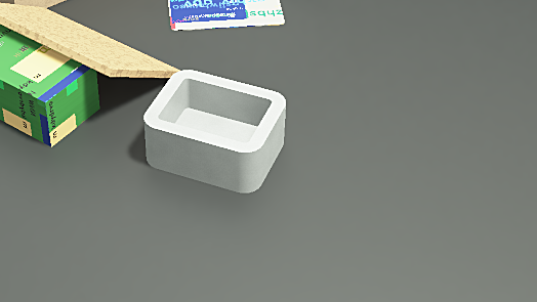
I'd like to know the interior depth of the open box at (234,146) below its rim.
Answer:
2.6 cm.
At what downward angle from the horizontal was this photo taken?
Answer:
43 deg.
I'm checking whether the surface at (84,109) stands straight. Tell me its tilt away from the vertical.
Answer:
0 deg.
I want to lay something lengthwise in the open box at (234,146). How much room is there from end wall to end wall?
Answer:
6.2 cm.
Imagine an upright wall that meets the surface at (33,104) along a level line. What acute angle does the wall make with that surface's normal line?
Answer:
90 deg.
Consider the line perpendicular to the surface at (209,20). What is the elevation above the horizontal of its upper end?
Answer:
90 deg.
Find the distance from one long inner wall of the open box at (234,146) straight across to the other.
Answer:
4.5 cm.
